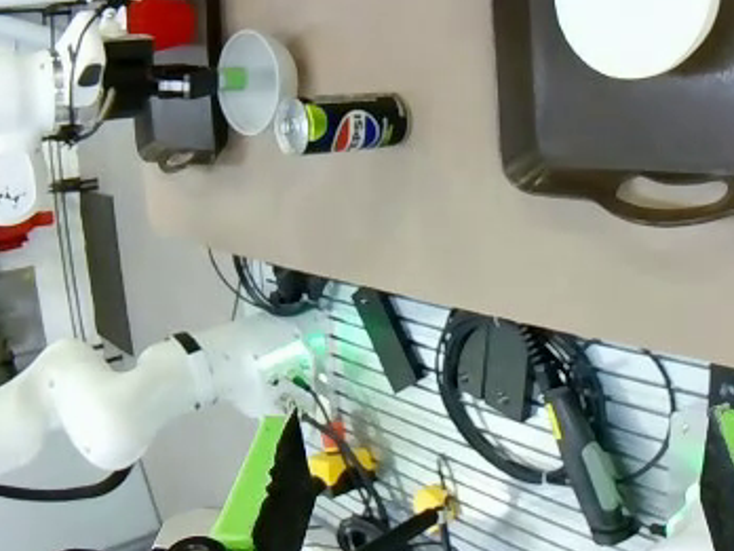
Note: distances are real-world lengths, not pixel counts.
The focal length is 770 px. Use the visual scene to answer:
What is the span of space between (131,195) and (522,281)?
362.6 centimetres

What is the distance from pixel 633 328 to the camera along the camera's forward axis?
0.544 metres

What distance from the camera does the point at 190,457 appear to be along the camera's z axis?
413.2cm

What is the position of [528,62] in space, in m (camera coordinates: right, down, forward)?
(0.122, -0.164, 0.563)

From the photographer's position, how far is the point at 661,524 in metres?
0.733

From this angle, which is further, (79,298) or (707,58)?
(79,298)

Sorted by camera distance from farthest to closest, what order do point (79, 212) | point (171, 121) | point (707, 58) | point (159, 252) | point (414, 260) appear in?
point (79, 212)
point (159, 252)
point (171, 121)
point (414, 260)
point (707, 58)

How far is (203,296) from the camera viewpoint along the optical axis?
3437 millimetres

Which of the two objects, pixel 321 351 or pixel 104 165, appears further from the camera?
pixel 104 165

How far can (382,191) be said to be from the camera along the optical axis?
74.4 centimetres

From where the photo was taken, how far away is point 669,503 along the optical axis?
720mm

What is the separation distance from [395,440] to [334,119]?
57.5 cm

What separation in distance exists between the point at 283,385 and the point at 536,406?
45.2cm

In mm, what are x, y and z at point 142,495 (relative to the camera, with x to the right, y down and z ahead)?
(-1585, 1513, 5044)

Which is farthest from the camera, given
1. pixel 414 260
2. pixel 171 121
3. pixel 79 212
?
pixel 79 212

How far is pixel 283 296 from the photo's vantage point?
1.151 meters

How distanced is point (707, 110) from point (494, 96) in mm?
193

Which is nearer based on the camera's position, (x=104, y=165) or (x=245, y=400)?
(x=245, y=400)

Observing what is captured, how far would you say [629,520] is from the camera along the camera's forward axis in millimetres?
730

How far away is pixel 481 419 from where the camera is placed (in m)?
0.922

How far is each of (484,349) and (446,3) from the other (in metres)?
0.409

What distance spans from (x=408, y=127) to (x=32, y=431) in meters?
0.667

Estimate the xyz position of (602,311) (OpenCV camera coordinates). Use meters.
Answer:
(0.179, 0.029, 0.566)
